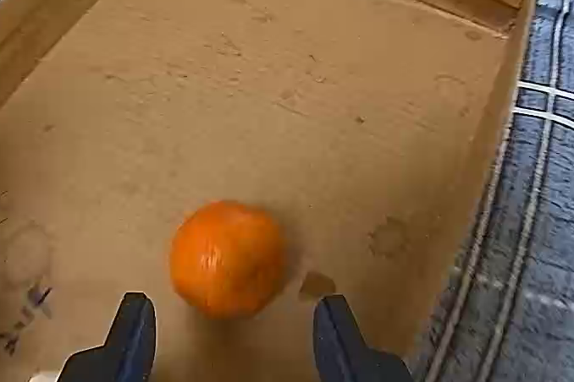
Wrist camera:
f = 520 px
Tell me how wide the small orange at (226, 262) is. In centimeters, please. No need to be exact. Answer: About 3 cm.
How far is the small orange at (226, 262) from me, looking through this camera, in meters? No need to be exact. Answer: About 0.14 m.
